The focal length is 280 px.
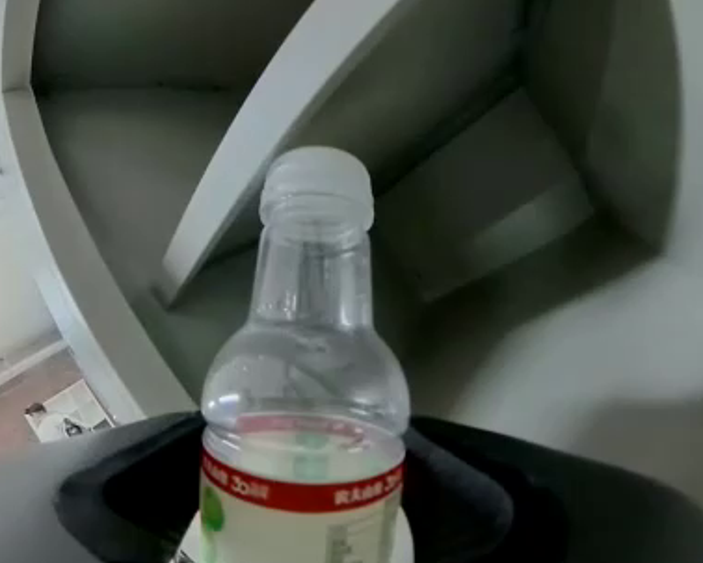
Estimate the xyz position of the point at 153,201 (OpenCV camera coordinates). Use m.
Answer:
(-0.142, -0.059, 0.168)

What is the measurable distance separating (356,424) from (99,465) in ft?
0.21

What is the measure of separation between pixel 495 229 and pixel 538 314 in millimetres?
164

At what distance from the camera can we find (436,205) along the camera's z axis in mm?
400

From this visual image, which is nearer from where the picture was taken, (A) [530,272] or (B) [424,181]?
(A) [530,272]

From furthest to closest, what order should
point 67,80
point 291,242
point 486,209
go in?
1. point 486,209
2. point 67,80
3. point 291,242

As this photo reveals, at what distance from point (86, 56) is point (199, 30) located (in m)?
0.12

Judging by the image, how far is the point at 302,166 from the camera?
0.280ft

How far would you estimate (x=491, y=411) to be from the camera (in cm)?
18.8

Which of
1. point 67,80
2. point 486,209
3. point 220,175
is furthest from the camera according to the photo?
point 486,209

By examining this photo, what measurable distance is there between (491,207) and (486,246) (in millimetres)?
56

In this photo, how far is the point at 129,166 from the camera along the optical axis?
16.1 centimetres

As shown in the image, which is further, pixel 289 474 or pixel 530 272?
pixel 530 272

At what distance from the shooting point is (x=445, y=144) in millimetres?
353

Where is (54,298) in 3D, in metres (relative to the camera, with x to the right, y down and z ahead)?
(-0.178, 0.011, 0.114)

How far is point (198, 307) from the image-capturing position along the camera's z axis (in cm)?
16.9

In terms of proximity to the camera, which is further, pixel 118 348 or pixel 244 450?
pixel 118 348

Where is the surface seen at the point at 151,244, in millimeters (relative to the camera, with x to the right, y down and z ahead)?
(-133, -25, 157)

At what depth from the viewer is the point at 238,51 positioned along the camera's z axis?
0.26m

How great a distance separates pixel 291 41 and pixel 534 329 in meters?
0.27

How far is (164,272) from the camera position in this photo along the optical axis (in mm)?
145

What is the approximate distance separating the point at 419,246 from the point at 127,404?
16.12 inches

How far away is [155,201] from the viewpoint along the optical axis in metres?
0.17
